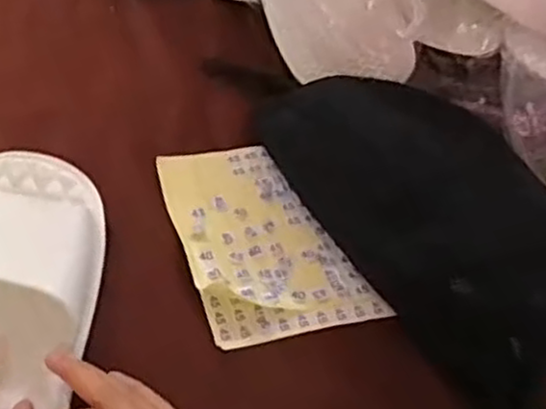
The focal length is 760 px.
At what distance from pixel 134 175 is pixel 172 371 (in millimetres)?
167

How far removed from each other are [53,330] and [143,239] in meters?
0.10

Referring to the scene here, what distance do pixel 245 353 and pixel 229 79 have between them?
0.831 feet

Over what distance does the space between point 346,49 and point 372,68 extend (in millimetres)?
27

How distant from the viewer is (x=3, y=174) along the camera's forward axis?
0.55 meters

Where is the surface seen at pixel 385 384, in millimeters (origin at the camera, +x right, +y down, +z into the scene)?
(74, 119, 510)

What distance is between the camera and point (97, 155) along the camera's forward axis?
1.924 ft

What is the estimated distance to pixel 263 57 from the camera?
2.196ft

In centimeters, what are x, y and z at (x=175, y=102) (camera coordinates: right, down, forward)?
(-8.3, -8.7, 64.5)

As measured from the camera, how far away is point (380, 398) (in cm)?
50.3

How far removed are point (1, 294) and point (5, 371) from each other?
4.8 centimetres

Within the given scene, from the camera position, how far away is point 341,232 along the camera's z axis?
1.840ft

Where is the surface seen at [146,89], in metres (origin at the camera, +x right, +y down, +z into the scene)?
(-0.109, -0.099, 0.651)

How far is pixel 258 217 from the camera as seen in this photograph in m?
0.58

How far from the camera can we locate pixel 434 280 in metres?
0.52

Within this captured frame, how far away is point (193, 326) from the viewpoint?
20.11 inches

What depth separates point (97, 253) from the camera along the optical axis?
52.0 cm

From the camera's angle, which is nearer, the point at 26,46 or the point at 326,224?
the point at 326,224

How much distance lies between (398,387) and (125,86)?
1.105ft
